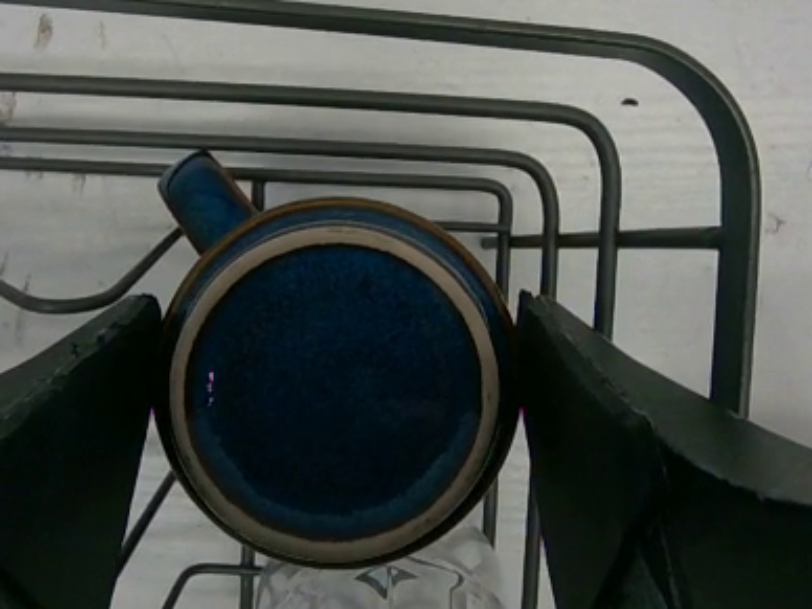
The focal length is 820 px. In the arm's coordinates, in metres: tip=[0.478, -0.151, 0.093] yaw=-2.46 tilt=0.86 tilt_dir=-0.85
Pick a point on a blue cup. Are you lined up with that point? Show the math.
Blue cup: pixel (337, 404)
Spot straight below the gripper: (332, 358)
Error right in the picture ~ 0.001 m
Error up in the picture ~ -0.006 m
Picture right, in the arm's axes = (cos(yaw), sin(yaw)) = (cos(-2.46), sin(-2.46)) = (-0.777, -0.630)
Picture up, in the arm's axes = (-sin(yaw), cos(yaw)) = (0.630, -0.777)
Move = error right * picture right + error up * picture up = 0.001 * (-0.777, -0.630) + (-0.006) * (0.630, -0.777) = (-0.005, 0.004) m
Goal = tip + move = (0.478, -0.151) + (-0.005, 0.004) = (0.473, -0.147) m
Length of the move = sqrt((-0.005)**2 + 0.004**2) = 0.006 m
Lined up (within 0.02 m)? 0.006 < 0.02, so yes
